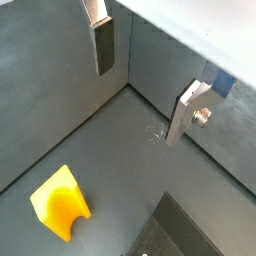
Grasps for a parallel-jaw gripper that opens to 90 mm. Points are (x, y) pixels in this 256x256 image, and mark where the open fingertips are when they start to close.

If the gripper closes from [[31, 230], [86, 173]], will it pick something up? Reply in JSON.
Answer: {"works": true}

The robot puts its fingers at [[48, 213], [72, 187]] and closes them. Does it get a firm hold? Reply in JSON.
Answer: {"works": false, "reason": "too_narrow"}

